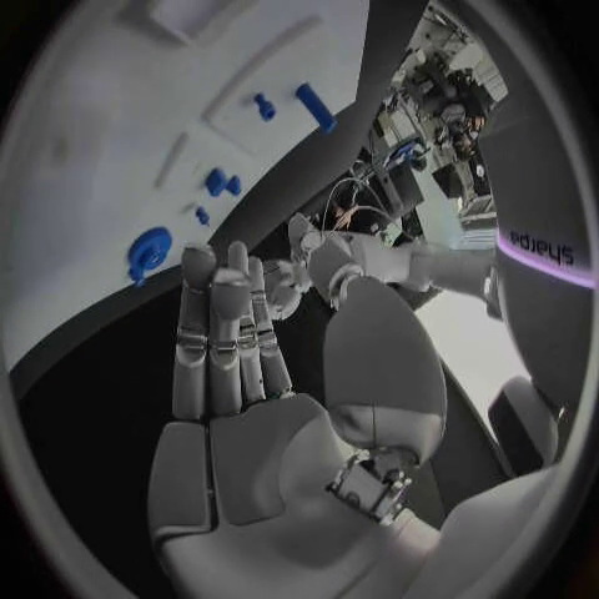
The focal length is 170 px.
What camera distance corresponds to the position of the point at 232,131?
0.398 ft

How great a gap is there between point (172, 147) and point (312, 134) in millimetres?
211

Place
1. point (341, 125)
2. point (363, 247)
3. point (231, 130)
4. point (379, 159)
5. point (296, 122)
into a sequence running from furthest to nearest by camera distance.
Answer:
1. point (379, 159)
2. point (363, 247)
3. point (341, 125)
4. point (296, 122)
5. point (231, 130)

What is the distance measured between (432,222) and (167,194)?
3766mm

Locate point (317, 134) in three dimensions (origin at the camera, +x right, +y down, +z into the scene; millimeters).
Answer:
(37, -217, 225)

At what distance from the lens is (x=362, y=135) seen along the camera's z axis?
0.313 metres

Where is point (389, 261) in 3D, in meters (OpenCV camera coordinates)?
(0.245, -0.077, 0.390)

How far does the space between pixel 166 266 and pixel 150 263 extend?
98mm

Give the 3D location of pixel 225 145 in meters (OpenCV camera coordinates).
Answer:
(-0.069, -0.122, 0.131)

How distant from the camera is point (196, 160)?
122 millimetres

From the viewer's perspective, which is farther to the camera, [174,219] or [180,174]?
[174,219]

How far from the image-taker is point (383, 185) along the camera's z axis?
1034 millimetres

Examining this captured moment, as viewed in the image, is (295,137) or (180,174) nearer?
(180,174)

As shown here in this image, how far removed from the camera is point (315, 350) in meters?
2.045

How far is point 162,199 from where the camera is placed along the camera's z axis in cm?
12.6

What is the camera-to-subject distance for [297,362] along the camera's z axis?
155.1 centimetres

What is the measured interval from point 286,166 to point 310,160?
0.068 m

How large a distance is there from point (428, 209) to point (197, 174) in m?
3.646

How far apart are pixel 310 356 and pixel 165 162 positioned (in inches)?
74.03

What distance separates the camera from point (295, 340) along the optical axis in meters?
1.687

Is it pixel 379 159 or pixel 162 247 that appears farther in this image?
pixel 379 159

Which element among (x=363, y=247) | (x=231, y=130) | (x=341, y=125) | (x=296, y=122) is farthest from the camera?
(x=363, y=247)

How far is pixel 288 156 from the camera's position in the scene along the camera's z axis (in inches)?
9.64
